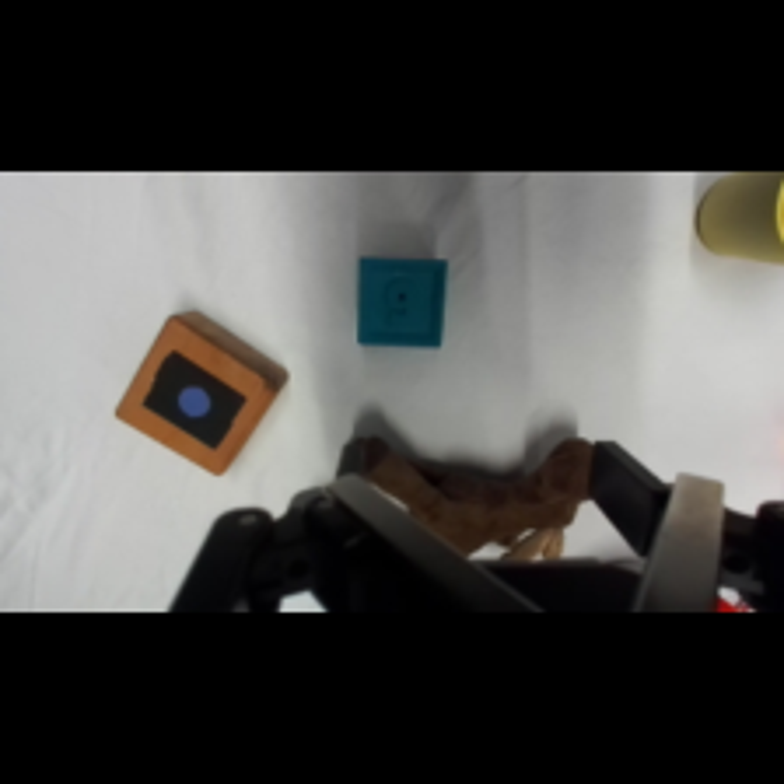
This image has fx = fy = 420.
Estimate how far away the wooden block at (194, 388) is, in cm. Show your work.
Actual span ≈ 8.9 cm
Edges: (147, 357), (255, 429)
Span in pixels = √((255 - 147)² + (429 - 357)²) = 130 px
Depth = focal length · actual span / span in pixels = 420 · 8.9 / 130 = 28.8 cm
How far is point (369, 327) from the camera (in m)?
0.28
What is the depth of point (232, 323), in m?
0.33
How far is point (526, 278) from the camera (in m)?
0.32
